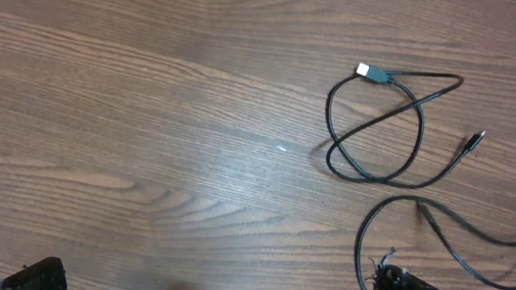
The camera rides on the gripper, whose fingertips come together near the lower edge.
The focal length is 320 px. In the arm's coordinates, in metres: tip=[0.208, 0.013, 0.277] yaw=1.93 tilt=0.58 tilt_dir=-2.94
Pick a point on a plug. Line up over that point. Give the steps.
Plug: at (370, 72)
Spot straight below the gripper: (198, 222)
Offset right in the picture ≈ 0.214 m
Offset up in the picture ≈ 0.189 m
Picture right, in the arm's axes = (cos(yaw), sin(yaw)) = (cos(1.93), sin(1.93)) = (-0.352, 0.936)
Picture up, in the arm's axes = (-sin(yaw), cos(yaw)) = (-0.936, -0.352)
Move = offset right * picture right + offset up * picture up = 0.214 * (-0.352, 0.936) + 0.189 * (-0.936, -0.352) = (-0.252, 0.134) m
New position = tip + move = (0.208, 0.013) + (-0.252, 0.134) = (-0.044, 0.147) m
Distance to move = sqrt((-0.252)^2 + 0.134^2) = 0.285 m
Lined up to begin with (within 0.02 m)? 0.285 >= 0.02, so no
